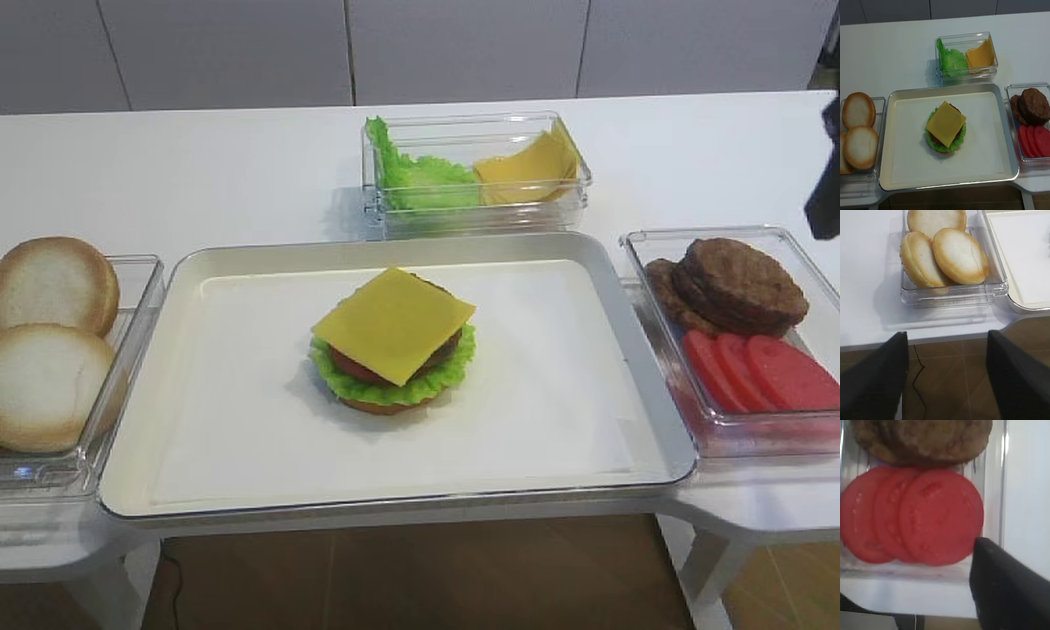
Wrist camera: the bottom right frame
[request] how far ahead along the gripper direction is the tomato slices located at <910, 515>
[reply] I'd say 12.4 centimetres.
